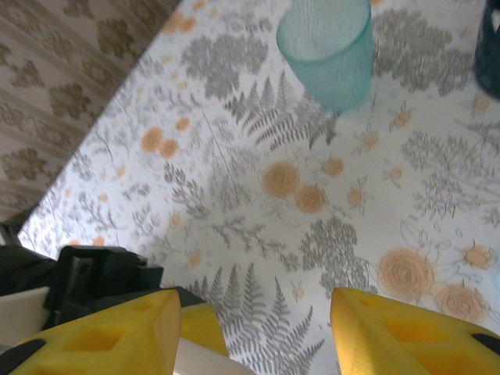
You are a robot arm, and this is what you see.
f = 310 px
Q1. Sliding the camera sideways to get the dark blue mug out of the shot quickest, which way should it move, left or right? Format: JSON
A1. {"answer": "left"}

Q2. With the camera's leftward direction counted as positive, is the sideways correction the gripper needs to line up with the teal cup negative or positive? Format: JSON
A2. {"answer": "negative"}

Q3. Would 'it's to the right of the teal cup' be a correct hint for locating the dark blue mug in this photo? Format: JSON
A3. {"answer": "yes"}

